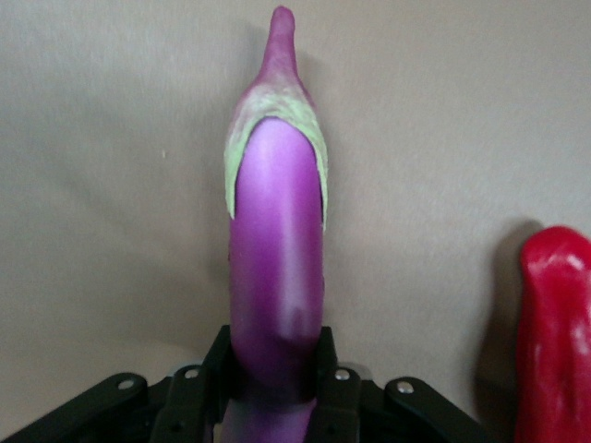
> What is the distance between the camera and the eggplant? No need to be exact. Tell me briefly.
12 cm from the camera.
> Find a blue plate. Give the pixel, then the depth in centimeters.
I can't answer that: there isn't a blue plate in the photo.
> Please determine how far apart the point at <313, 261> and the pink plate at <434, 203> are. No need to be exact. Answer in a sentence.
I can't tell, because I don't see any pink plate.
